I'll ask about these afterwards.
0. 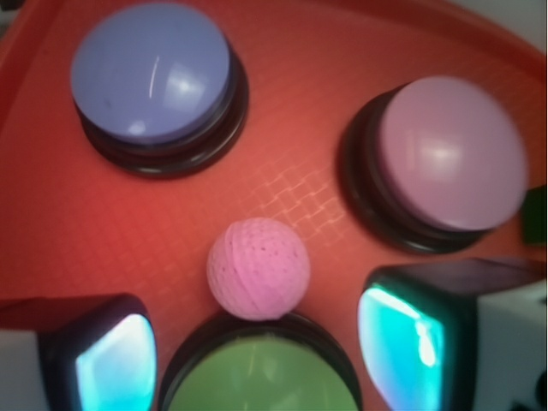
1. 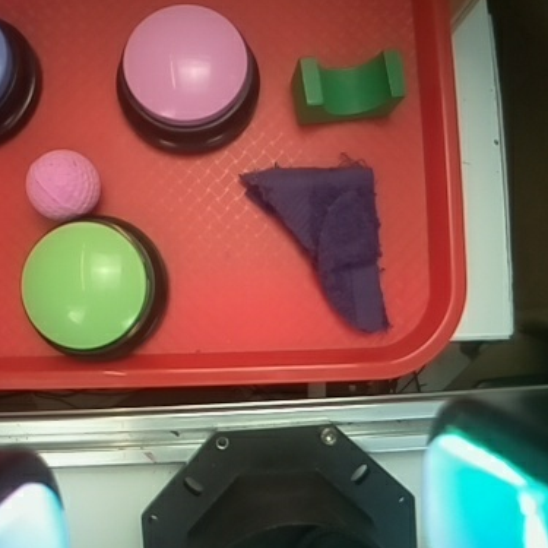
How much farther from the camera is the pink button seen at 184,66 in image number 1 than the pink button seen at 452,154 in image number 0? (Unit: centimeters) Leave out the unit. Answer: 14.9
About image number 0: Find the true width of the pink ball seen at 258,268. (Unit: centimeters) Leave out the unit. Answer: 3.9
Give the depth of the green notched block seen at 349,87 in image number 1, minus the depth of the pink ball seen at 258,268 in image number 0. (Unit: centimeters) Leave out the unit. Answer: 18.1
